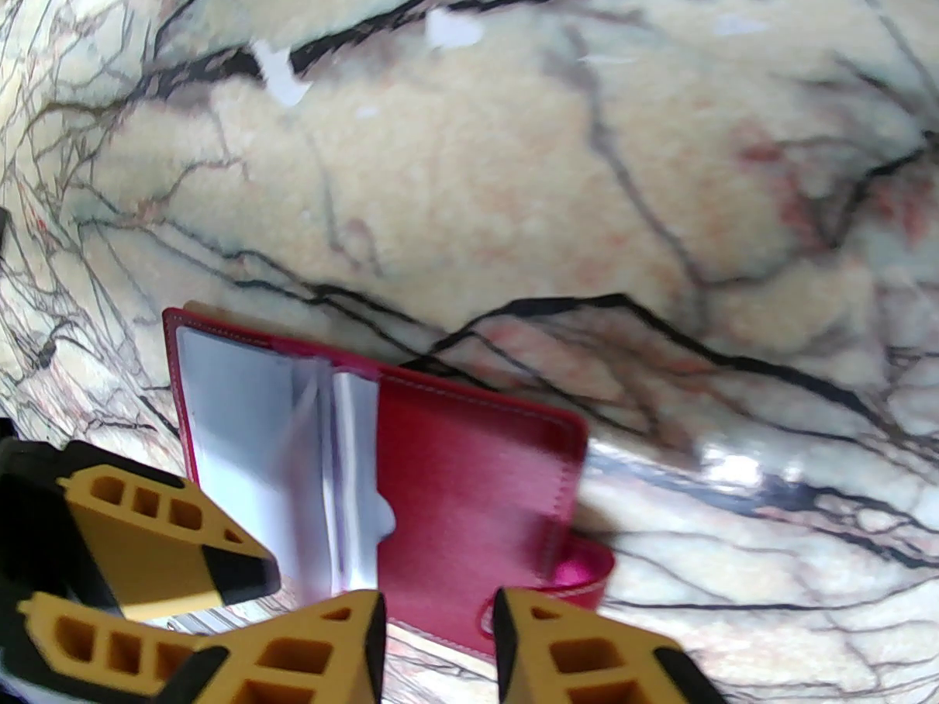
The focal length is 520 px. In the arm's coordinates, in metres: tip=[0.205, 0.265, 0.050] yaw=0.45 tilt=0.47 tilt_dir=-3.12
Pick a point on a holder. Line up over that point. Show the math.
Holder: at (478, 492)
Where the gripper would land: (525, 460)
Error right in the image ≈ -0.013 m
Error up in the image ≈ -0.013 m
Image right, in the arm's axes = (cos(yaw), sin(yaw)) = (cos(0.45), sin(0.45)) = (0.900, 0.435)
Image up, in the arm's axes = (-sin(yaw), cos(yaw)) = (-0.435, 0.900)
Move = error right × image right + error up × image up = -0.013 × (0.900, 0.435) + (-0.013) × (-0.435, 0.900) = (-0.006, -0.017) m
New position = tip + move = (0.205, 0.265) + (-0.006, -0.017) = (0.199, 0.248) m
Distance to move = √((-0.006)² + (-0.017)²) = 0.018 m
Lined up before the move (within 0.02 m)? 0.018 < 0.02, so yes
